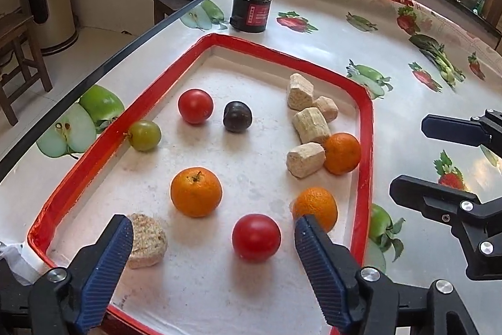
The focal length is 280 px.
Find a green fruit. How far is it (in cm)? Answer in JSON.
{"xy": [145, 135], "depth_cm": 22.0}
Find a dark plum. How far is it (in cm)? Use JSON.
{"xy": [238, 115], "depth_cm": 24.3}
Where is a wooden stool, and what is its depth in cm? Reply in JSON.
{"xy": [0, 35], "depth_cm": 96.4}
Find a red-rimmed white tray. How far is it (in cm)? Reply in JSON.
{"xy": [364, 138], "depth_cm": 24.7}
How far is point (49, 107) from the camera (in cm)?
132.1
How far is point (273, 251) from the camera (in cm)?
16.6
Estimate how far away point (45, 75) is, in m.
1.34
